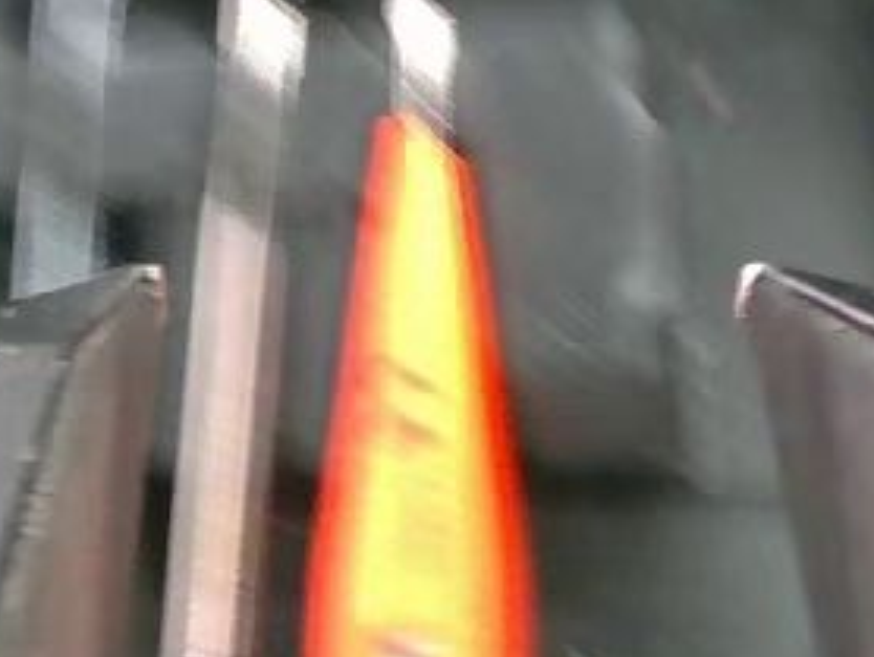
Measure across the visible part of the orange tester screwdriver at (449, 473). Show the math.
Real size: about 2.0 cm
Edges: (326, 471), (517, 475)
Size in the image = sqrt((517 - 326)^2 + (475 - 471)^2) = 191 px
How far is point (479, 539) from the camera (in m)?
0.115
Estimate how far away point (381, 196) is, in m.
0.134
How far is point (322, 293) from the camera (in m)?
0.135
